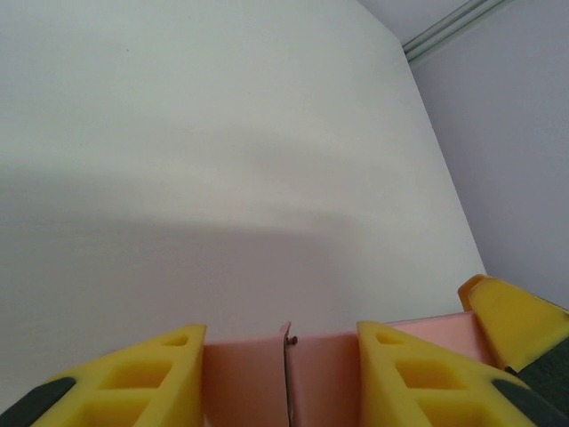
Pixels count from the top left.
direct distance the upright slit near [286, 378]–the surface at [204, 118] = 16.3cm
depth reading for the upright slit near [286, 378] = 8.6cm
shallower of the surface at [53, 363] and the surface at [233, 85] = the surface at [53, 363]
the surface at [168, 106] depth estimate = 19.1cm
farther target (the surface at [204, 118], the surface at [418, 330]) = the surface at [204, 118]
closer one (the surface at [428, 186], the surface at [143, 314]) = the surface at [143, 314]
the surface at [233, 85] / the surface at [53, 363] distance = 18.7cm
